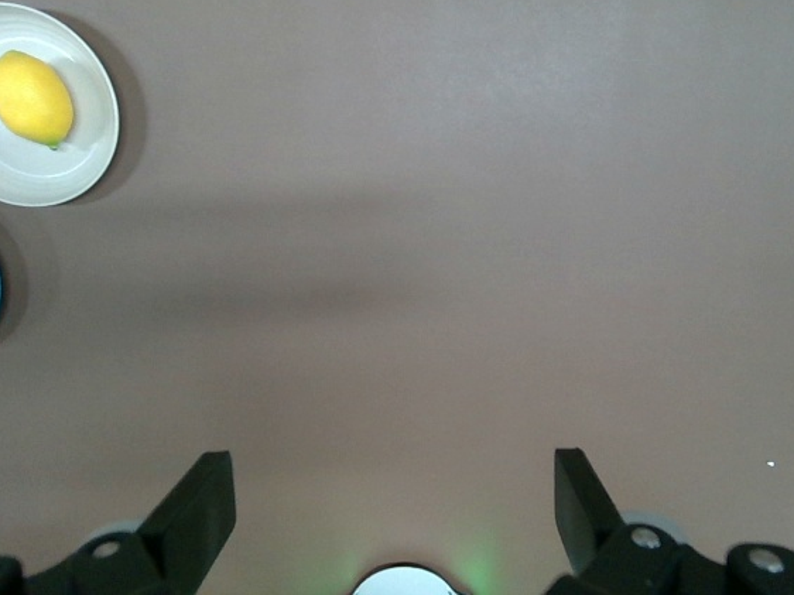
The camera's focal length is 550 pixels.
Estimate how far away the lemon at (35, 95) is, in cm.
49.0
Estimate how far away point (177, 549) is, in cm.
11.6
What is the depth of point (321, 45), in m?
0.557
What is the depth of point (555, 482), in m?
0.146
